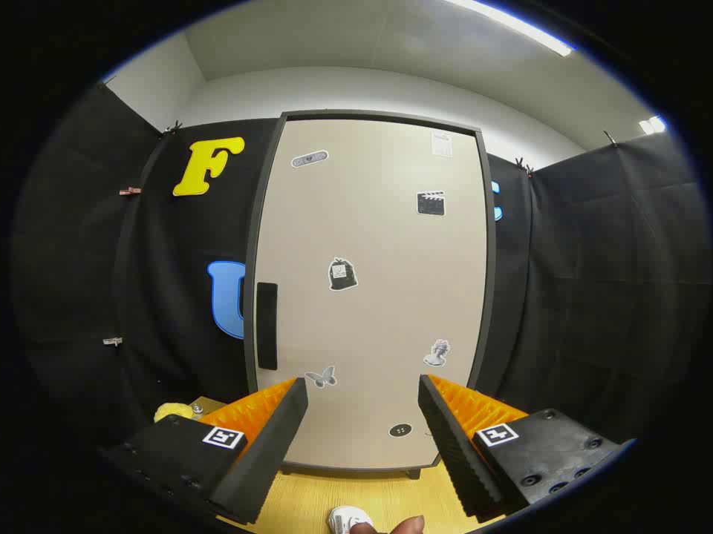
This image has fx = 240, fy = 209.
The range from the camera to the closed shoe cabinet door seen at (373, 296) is 34.5 centimeters.
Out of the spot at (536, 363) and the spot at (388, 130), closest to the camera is the spot at (388, 130).
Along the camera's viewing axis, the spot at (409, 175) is 34.3 centimeters out.
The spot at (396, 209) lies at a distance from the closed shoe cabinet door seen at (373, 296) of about 14.9 centimeters.
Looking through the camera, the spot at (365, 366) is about 34.5 centimeters away.
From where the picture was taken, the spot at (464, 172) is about 33.4 centimeters away.
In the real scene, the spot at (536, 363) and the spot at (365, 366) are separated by 79.8 centimeters, point to point.
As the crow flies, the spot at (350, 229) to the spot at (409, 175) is 13.3 centimeters.
